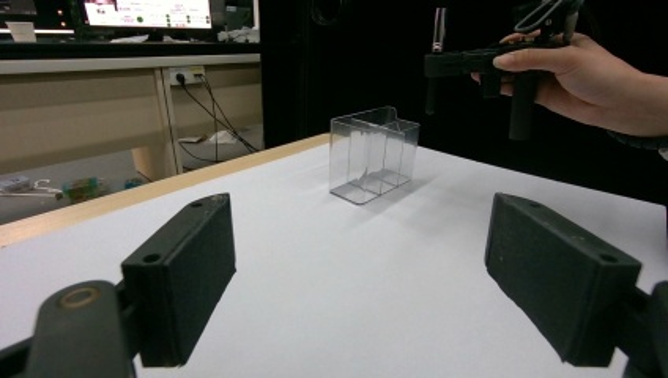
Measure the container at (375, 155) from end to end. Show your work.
True span ≈ 12.6 cm
Edge pixels: (374, 109), (374, 199)
Apparent span = 199 - 109 = 90 px
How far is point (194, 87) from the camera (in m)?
1.615
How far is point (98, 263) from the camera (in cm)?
31.7
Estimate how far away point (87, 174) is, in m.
1.909
